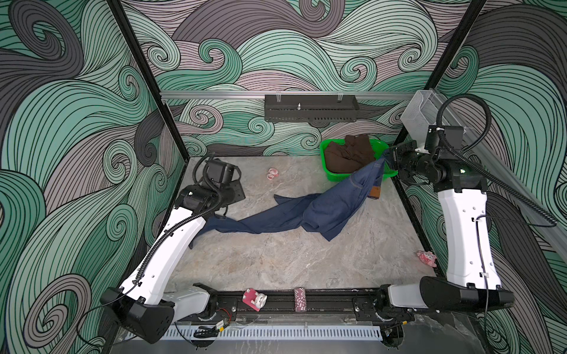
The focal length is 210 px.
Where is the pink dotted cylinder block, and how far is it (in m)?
(300, 297), 0.743 m
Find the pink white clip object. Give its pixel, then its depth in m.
(257, 300), 0.703 m
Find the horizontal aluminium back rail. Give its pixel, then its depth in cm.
(352, 94), 97.9 cm
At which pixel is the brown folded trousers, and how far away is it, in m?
(335, 151), 1.159 m
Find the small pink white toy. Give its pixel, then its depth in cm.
(272, 172), 113.3 cm
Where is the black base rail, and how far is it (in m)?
(358, 304), 0.742 m
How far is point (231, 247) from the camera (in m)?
0.90
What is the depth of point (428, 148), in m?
0.51
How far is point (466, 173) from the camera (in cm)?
42.4
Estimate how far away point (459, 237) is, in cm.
40.7
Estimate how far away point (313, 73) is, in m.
0.93
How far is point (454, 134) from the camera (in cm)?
46.5
